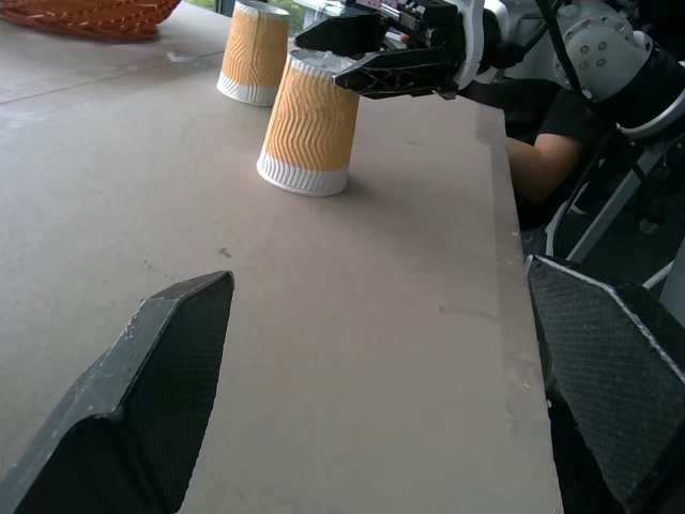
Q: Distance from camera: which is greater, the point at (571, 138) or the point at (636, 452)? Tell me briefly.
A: Looks like the point at (571, 138).
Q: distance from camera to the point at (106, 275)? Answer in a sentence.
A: Its depth is about 199 mm.
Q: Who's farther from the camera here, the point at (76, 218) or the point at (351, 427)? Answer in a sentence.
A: It's the point at (76, 218).
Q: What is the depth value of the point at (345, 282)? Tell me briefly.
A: 244 mm.
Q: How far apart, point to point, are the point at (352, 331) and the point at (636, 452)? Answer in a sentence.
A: That's roughly 156 mm.
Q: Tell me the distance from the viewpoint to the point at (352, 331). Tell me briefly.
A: Somewhere near 216 mm.
